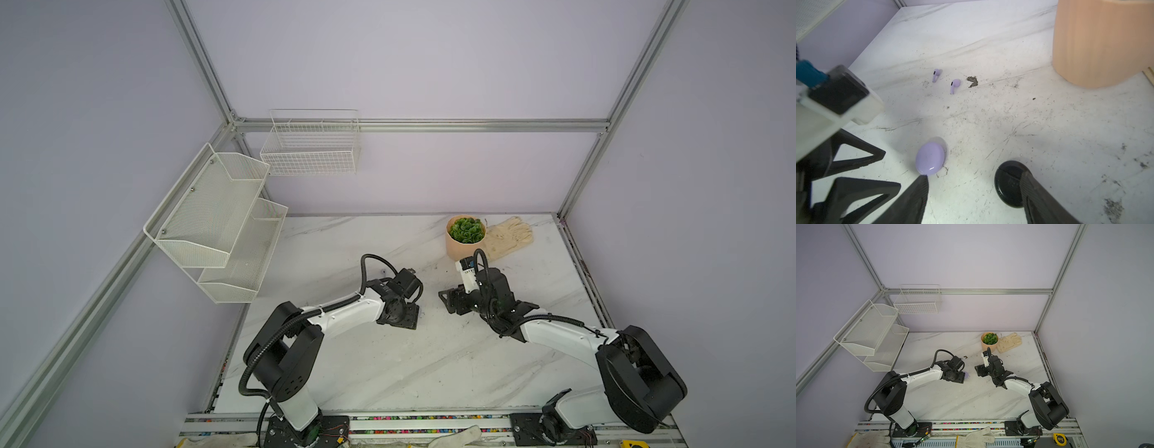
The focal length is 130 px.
Q1. For alignment with the black charging case at column 1009, row 184, how should the TCP move across and up or down in its own frame? Answer in a sentence.
A1. For the TCP to aim directly at the black charging case at column 1009, row 184, the required in-plane correction is 4.7cm right and 6.1cm down.

Q2. by how far is the tan pot at column 1104, row 42 above or below the gripper axis in the wrist cam image
Answer in a sentence.
A2. In the gripper frame, the vertical correction needed to align with the tan pot at column 1104, row 42 is 8.6cm up.

Q3. Would you need to slide right to line up with the tan pot at column 1104, row 42?
A3. yes

Q4. Please estimate how far the tan pot at column 1104, row 42 lies ahead of the gripper tips along its pointing axis. Answer in a sentence.
A4. The tan pot at column 1104, row 42 lies ahead of the gripper tips, along the gripper axis, by 7.6cm.

